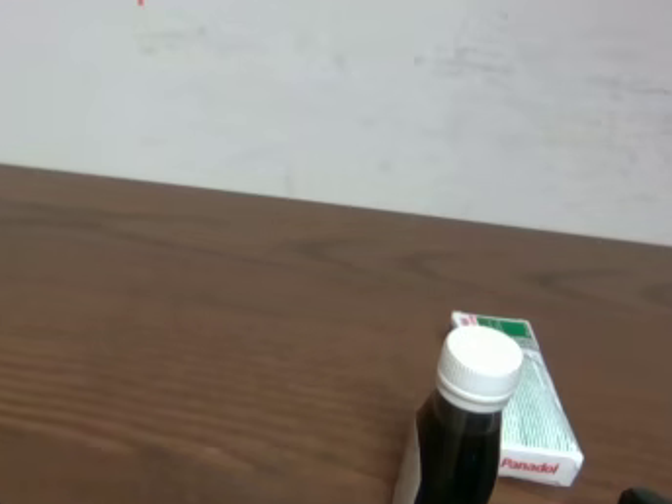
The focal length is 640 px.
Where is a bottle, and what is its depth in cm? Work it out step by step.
Pixel: (448, 475)
Edges: (408, 439), (497, 464)
Size in the image = sqrt((497 - 408)^2 + (464 - 439)^2) = 92 px
Actual size: about 3.6 cm
Depth = focal length * actual size / size in the image = 640 * 3.6 / 92 = 25.0 cm
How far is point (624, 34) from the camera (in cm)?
51.2
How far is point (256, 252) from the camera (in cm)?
52.5
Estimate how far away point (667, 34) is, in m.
0.51
